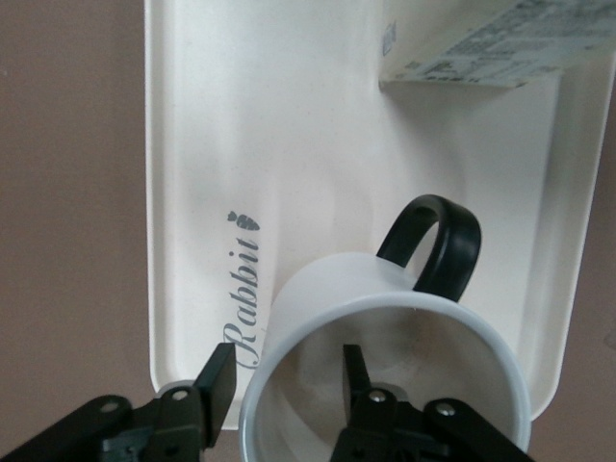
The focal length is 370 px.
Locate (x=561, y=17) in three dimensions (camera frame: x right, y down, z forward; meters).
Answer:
(0.068, -0.059, 0.100)

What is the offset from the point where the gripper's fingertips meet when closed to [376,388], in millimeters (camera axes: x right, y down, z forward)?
(31, -13, -45)

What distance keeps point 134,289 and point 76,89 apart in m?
0.104

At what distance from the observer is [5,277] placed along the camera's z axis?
0.196 metres

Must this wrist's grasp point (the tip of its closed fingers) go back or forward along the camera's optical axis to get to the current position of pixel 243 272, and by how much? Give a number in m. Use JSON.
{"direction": "forward", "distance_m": 0.033}

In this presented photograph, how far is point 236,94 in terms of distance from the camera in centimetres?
18.2

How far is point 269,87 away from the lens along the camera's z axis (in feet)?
0.598

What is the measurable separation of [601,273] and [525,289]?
0.046 metres

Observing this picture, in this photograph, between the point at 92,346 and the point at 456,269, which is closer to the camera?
the point at 456,269

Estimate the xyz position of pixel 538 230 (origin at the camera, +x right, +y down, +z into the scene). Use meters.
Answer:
(0.123, -0.002, 0.200)

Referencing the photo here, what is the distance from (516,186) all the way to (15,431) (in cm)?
30.9

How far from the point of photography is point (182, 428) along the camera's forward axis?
93mm

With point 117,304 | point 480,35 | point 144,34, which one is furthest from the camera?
point 117,304

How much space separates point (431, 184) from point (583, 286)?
0.355ft

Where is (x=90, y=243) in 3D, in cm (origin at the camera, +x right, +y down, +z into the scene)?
(-11.6, 0.5, 19.5)

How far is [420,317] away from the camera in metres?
0.202

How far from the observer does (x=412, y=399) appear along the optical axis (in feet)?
0.648

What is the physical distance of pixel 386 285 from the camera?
123mm

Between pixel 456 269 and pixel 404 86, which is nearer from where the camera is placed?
pixel 456 269

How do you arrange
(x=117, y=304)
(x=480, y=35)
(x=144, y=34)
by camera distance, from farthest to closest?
(x=117, y=304)
(x=144, y=34)
(x=480, y=35)

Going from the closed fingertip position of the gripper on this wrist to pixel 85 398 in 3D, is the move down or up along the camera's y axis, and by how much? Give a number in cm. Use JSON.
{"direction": "down", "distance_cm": 3.1}

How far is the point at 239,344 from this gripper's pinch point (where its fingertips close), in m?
0.049

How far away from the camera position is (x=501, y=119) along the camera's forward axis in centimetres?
18.9

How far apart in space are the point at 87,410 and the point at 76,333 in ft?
0.380

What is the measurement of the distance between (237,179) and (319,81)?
0.063 metres

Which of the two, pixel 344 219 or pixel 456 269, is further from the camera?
pixel 344 219

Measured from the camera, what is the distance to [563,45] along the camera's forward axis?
0.124 metres
